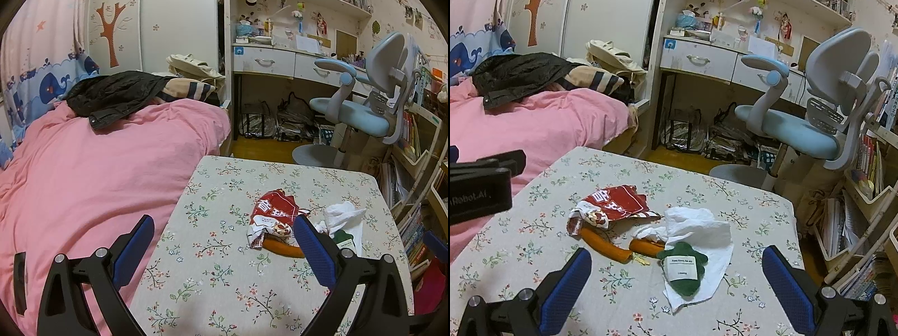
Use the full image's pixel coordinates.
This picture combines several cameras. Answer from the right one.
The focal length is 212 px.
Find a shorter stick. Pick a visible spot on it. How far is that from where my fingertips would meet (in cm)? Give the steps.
Where the fingertips would meet: at (678, 249), depth ≈ 12.9 cm
Shorter stick: at (646, 246), depth ≈ 27.2 cm
Forward = object depth − fingertip depth = 27.2 − 12.9 = 14.3 cm
Right of the fingertips ≈ -4.2 cm
Down from the fingertips ≈ 3.7 cm
Straight-line distance = √(forward² + right² + down²) = √(14.3² + (-4.2)² + 3.7²) = 15.4 cm
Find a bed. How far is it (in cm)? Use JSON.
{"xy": [540, 122], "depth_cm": 46.0}
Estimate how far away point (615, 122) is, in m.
0.64
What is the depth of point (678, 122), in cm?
146.9
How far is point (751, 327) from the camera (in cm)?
20.4
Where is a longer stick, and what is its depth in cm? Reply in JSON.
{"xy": [605, 245], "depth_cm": 25.9}
